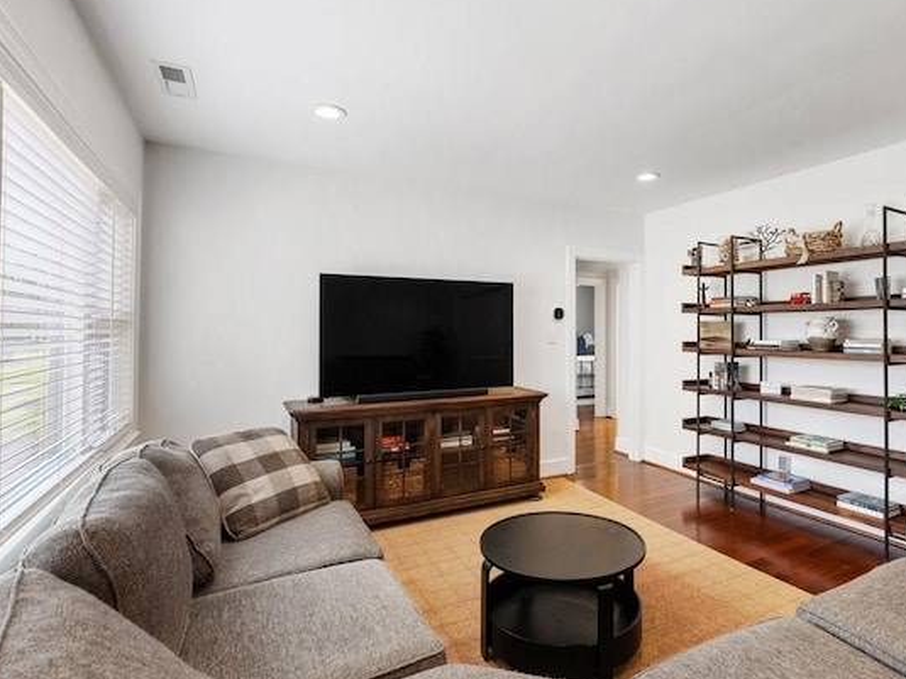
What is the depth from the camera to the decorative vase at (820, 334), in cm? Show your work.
Edge pixels: (823, 316), (823, 352)
Actual span parallel to the image plane ≈ 23.0 cm
Span in the image = 352 - 316 = 36 px
Focal length ≈ 520 px
Distance from the camera = focal length × actual span / span in the image = 520 × 23.0 / 36 = 332.2 cm
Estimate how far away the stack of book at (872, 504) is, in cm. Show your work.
Edge pixels: (836, 500), (901, 511)
Actual span parallel to the image plane ≈ 39.5 cm
Span in the image = √((901 - 836)² + (511 - 500)²) = 66 px
Distance from the camera = focal length × actual span / span in the image = 520 × 39.5 / 66 = 311.2 cm
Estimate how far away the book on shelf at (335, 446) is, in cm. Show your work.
Edge pixels: (317, 451), (354, 446)
Actual span parallel to the image plane ≈ 23.6 cm
Span in the image = √((354 - 317)² + (451 - 446)²) = 37 px
Distance from the camera = focal length × actual span / span in the image = 520 × 23.6 / 37 = 331.7 cm
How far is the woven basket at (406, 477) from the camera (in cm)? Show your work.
Edge pixels: (380, 480), (425, 480)
Actual span parallel to the image plane ≈ 30.5 cm
Span in the image = 425 - 380 = 45 px
Distance from the camera = focal length × actual span / span in the image = 520 × 30.5 / 45 = 352.4 cm
